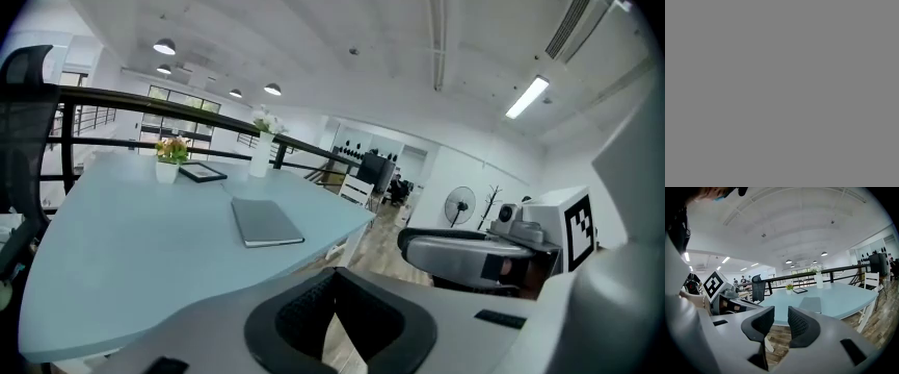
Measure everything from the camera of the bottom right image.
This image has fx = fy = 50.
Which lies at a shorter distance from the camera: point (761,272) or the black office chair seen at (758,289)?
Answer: Should be the black office chair seen at (758,289).
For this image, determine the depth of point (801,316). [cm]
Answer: Roughly 6.4 cm from the viewpoint.
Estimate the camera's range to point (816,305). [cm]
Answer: Roughly 33.3 cm from the viewpoint.
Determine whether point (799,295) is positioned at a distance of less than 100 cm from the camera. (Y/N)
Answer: Y.
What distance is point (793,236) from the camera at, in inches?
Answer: 117.6 in from the camera.
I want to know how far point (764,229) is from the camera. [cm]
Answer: That's 206.7 cm.
